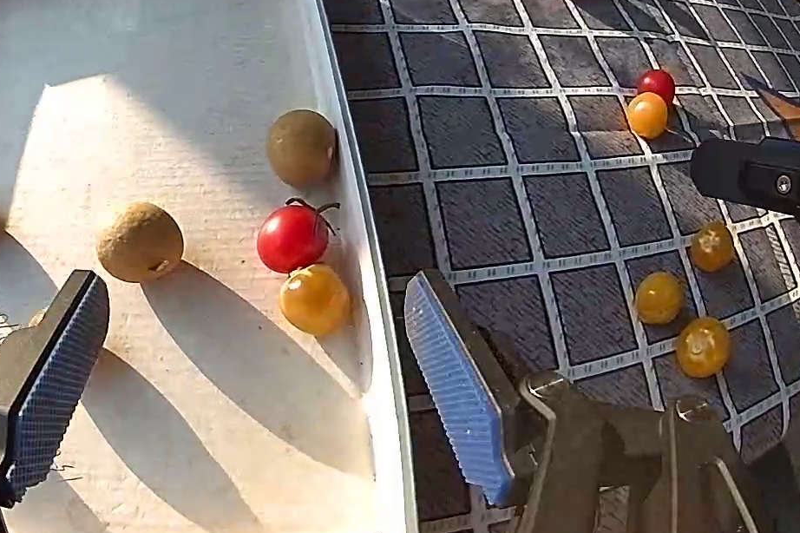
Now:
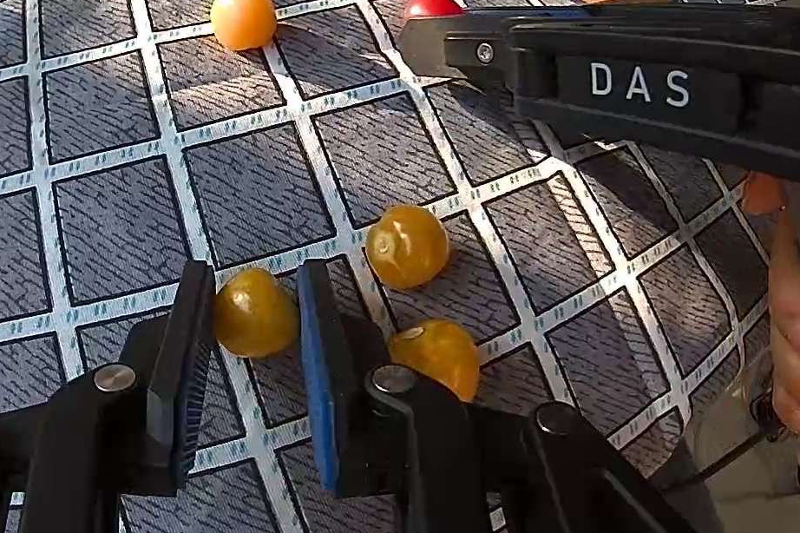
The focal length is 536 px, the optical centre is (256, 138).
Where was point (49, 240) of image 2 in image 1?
[526, 214]
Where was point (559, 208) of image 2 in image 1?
[771, 245]
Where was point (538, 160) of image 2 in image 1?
[761, 214]
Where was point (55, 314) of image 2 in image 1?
[535, 263]
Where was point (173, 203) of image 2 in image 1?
[593, 203]
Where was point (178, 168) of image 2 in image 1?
[594, 182]
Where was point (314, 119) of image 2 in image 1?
[658, 166]
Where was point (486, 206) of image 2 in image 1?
[739, 235]
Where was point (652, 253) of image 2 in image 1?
out of view
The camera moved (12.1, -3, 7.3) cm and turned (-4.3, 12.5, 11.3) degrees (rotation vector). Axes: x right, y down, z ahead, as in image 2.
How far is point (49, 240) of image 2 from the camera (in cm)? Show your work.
Same point in image 1: (526, 214)
Lens distortion: too large to triangulate
Estimated depth ≈ 13.7 cm
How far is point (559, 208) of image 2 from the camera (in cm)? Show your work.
Same point in image 1: (771, 245)
Lens distortion: too large to triangulate
Estimated depth ≈ 14.7 cm
